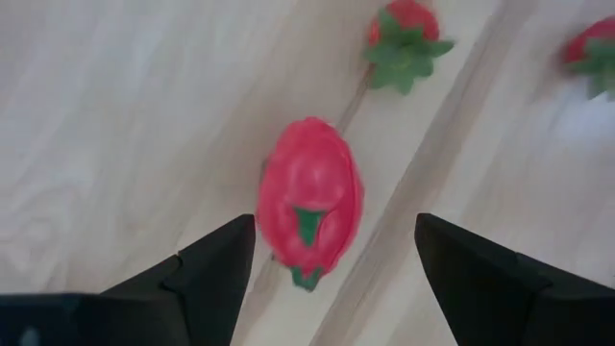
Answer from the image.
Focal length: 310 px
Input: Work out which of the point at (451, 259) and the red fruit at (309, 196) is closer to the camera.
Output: point at (451, 259)
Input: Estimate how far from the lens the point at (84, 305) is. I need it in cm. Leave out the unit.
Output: 3.6
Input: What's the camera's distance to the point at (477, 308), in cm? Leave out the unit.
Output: 7.4
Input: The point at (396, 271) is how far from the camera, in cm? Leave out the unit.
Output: 18.0
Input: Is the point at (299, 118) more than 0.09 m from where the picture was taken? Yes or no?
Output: yes
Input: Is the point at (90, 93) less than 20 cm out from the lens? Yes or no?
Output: yes
